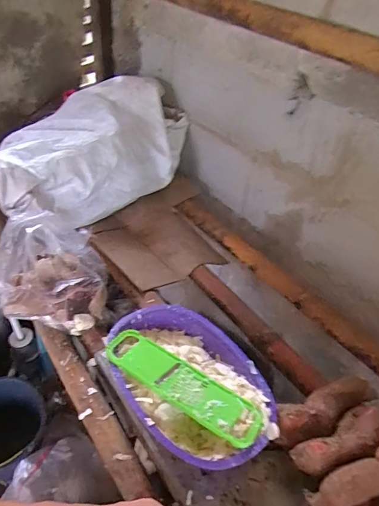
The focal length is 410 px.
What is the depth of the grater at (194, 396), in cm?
65.9
